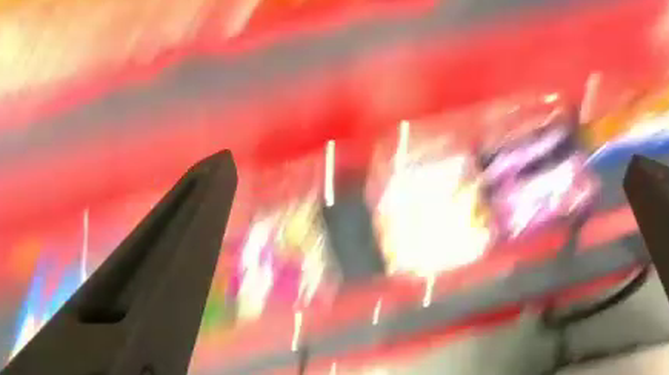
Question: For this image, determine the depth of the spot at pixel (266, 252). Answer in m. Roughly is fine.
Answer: 0.56m

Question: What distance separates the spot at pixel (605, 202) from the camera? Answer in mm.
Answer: 536mm

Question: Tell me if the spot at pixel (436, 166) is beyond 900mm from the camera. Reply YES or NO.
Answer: NO

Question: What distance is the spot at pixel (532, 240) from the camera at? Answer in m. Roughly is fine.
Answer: 0.55m

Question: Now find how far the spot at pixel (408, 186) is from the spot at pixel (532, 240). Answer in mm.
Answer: 155mm

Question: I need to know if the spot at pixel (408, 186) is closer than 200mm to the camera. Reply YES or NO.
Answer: NO

